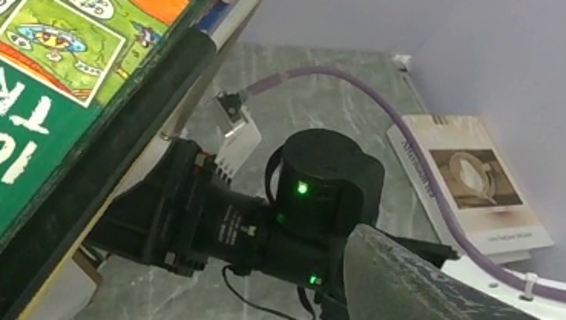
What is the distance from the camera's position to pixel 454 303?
99mm

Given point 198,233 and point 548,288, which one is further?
point 198,233

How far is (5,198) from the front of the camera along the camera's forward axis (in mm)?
183

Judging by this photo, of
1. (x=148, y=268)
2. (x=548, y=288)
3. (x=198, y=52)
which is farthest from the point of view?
(x=148, y=268)

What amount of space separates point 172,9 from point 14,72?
0.078 m

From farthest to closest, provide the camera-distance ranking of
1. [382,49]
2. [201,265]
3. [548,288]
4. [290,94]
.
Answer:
[382,49]
[290,94]
[201,265]
[548,288]

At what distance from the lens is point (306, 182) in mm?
451

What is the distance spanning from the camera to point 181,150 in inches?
19.39

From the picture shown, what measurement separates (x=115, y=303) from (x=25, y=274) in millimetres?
435

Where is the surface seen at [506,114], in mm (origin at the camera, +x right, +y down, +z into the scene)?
(319, -67, 1006)

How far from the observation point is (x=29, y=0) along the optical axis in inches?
8.78

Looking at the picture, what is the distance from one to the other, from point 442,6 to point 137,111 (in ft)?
2.815

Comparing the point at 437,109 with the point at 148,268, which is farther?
the point at 437,109

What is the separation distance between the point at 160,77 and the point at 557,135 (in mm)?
764

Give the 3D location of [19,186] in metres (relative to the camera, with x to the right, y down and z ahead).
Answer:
(-0.078, 0.008, 0.187)

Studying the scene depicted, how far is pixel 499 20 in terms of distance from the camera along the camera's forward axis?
39.74 inches

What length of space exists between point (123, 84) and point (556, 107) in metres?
0.825

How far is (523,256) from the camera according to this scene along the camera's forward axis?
3.096ft

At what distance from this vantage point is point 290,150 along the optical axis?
468mm

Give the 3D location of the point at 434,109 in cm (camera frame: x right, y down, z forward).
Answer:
(24.3, -8.3, 112.0)

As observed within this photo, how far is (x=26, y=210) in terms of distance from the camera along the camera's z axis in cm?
19.7

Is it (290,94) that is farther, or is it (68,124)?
(290,94)

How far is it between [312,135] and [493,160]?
585 mm
